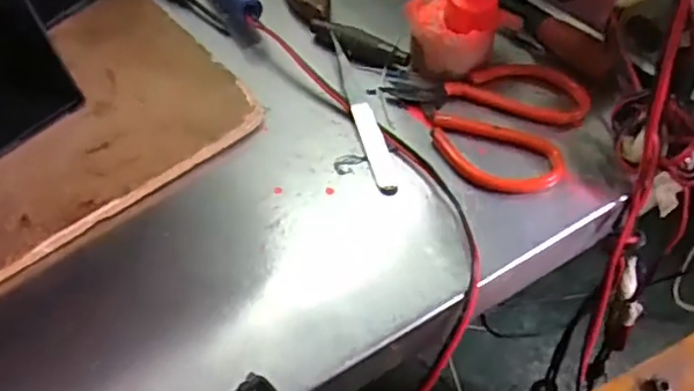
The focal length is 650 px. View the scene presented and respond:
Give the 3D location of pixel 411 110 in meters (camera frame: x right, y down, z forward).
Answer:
(0.036, -0.047, 0.359)

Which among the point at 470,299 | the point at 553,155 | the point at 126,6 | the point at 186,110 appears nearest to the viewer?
the point at 470,299

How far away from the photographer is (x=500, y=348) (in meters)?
1.032

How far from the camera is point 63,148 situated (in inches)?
13.63

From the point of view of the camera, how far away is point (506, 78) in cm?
36.4

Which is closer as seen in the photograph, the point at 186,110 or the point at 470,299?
the point at 470,299

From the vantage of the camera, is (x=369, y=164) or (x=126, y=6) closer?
(x=369, y=164)

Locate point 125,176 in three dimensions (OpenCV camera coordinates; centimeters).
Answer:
(-11.4, -1.0, 33.3)

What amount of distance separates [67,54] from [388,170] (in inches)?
8.55

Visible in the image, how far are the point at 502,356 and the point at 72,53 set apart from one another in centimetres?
81.5

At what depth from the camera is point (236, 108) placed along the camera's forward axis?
356mm

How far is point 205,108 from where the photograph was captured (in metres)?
0.359

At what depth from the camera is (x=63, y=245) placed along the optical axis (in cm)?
31.7

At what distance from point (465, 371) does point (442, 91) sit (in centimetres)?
75.7

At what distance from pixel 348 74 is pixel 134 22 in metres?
0.149

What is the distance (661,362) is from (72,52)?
39.8 centimetres

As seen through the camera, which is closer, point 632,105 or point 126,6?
point 632,105

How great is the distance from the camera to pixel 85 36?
410 millimetres

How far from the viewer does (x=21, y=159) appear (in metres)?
0.345

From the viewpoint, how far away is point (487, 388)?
1.014m

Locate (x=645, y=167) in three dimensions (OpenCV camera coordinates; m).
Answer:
(0.139, -0.013, 0.302)

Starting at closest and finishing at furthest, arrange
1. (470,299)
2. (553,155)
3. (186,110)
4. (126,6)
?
(470,299)
(553,155)
(186,110)
(126,6)
